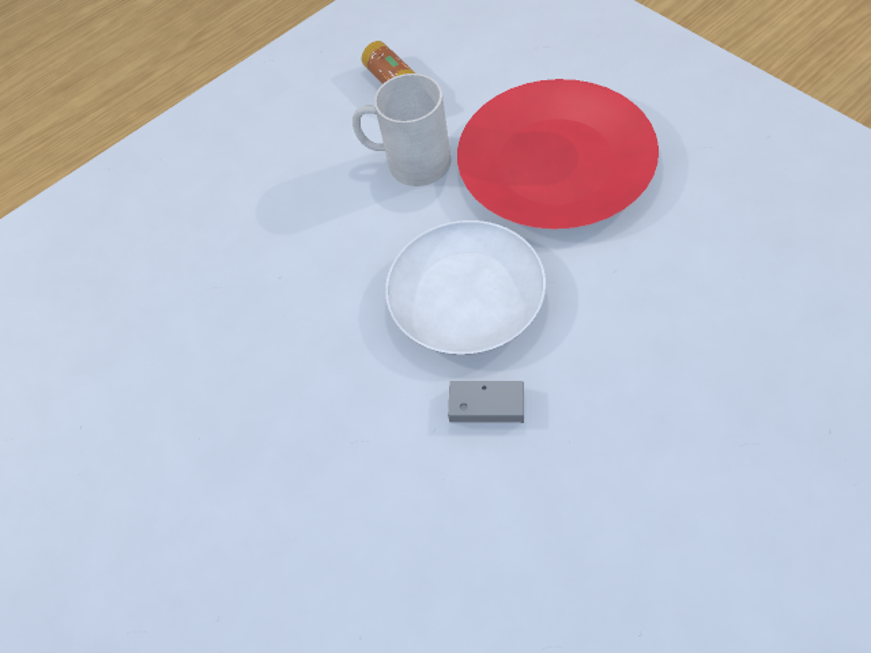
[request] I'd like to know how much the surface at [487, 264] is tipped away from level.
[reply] 1 deg
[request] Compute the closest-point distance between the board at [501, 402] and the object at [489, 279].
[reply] 1.2 inches
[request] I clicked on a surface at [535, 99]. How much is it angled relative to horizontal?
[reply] 24 deg
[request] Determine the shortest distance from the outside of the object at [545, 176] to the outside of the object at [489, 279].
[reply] 0.5 inches
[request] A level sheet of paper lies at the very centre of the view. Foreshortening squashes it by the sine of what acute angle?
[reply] 58 deg
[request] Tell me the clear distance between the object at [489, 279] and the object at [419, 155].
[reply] 3.5 inches
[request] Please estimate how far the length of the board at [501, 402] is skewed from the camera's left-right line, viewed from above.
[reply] 3 deg
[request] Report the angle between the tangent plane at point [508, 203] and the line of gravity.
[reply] 68 deg
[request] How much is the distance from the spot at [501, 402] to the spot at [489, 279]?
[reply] 6.6 inches
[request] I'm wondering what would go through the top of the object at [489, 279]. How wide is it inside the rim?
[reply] 7.0 inches
